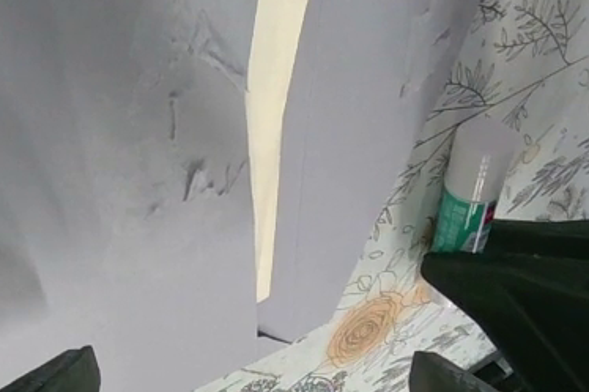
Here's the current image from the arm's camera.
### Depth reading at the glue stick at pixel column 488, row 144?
22.5cm

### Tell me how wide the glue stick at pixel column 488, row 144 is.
1.9cm

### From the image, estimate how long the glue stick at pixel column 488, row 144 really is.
5.1cm

